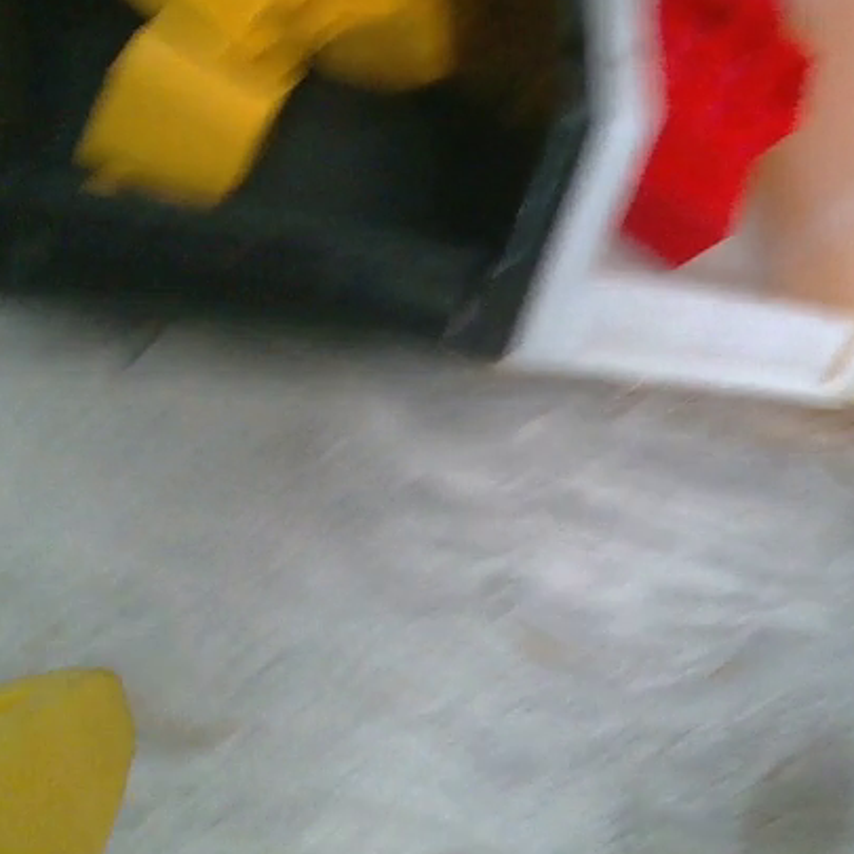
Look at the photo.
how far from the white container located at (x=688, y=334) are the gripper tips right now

14.8 cm.

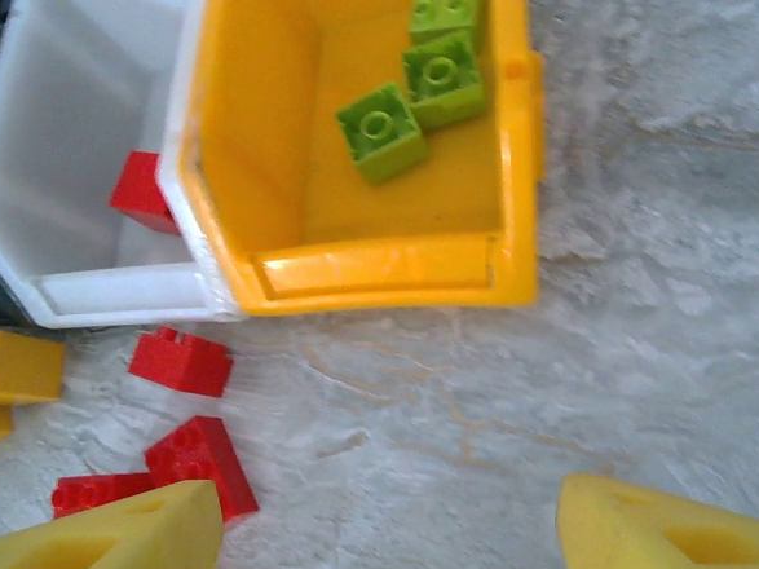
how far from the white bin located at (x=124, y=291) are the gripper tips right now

18.4 cm.

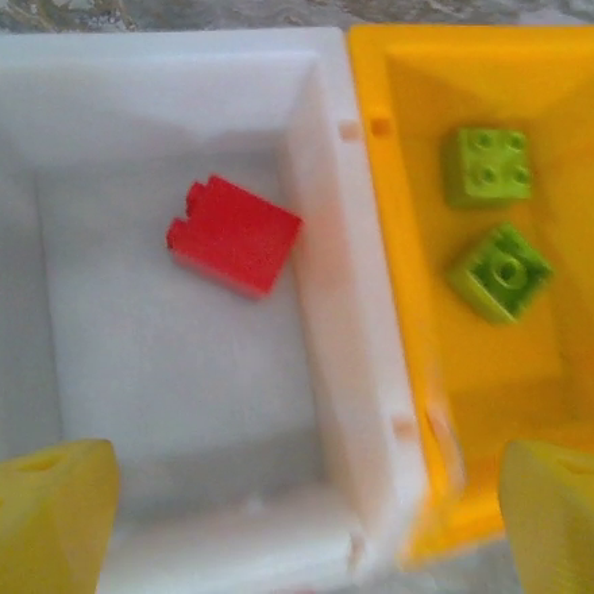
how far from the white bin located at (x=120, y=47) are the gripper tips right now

12.5 cm.

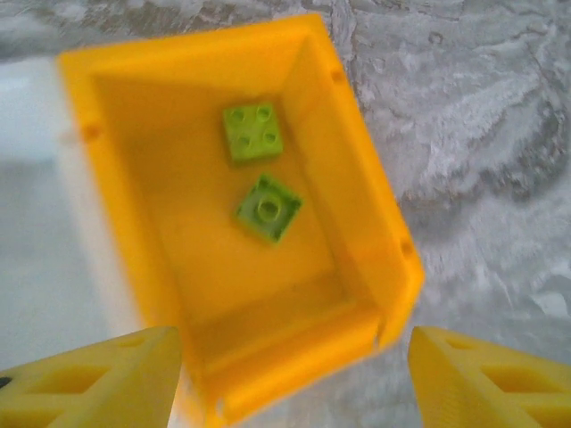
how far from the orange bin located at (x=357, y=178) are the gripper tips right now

10.0 cm.

